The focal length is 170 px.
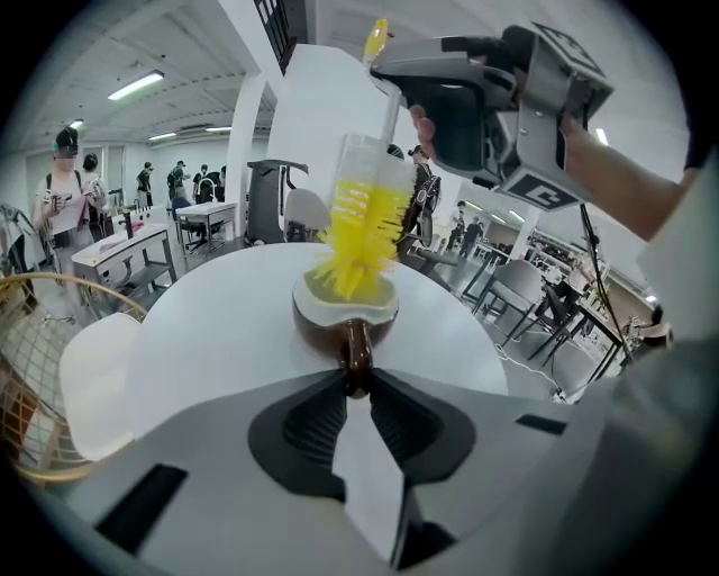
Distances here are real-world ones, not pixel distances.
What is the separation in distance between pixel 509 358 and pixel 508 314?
0.993 m

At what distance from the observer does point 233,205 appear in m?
1.828

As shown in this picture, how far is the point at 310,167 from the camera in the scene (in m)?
2.554

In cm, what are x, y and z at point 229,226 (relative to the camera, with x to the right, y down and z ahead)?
(-187.5, -86.7, 201.5)

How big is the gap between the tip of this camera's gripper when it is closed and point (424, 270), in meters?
0.920

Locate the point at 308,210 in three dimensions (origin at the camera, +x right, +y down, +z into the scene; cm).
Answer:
(-35.3, -52.2, 107.9)

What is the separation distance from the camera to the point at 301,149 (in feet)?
7.801

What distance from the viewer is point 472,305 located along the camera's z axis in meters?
2.022

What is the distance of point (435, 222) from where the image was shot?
338.1cm

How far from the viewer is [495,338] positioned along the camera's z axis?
4.820 feet

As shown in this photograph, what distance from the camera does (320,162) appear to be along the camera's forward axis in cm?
254.1

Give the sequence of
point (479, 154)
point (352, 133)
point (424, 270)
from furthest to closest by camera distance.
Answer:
point (352, 133)
point (424, 270)
point (479, 154)

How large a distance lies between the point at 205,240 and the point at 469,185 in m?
7.098

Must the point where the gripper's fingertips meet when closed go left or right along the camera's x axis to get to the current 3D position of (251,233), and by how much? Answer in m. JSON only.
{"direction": "left", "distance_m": 1.309}

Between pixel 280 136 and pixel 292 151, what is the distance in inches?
14.53

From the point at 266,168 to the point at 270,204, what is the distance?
407 mm

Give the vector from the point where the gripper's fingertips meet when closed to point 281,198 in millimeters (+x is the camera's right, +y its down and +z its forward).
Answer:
(-915, -1076, 1619)

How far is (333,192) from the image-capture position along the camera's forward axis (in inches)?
111.44

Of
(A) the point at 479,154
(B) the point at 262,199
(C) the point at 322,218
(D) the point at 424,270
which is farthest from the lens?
(B) the point at 262,199

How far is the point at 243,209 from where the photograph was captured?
205.0cm

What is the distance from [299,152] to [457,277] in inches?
143.31

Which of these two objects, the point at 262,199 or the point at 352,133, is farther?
the point at 352,133

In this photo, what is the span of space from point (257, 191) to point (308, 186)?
136.4cm

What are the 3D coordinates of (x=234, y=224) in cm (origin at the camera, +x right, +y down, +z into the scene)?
(-181.9, -90.4, 204.3)

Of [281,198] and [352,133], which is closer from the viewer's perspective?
[281,198]
